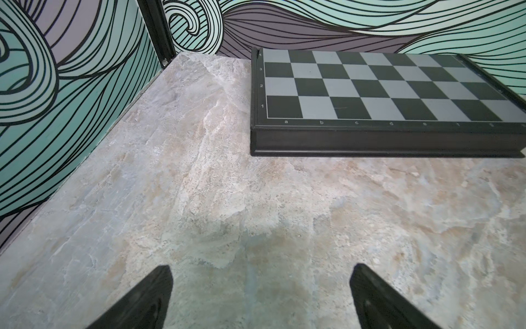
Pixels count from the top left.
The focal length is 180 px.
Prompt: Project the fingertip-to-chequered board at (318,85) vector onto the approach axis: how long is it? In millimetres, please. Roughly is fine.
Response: 205 mm

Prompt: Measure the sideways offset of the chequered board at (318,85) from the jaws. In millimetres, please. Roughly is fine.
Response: 79 mm right

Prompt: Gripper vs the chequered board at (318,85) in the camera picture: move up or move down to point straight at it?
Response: up

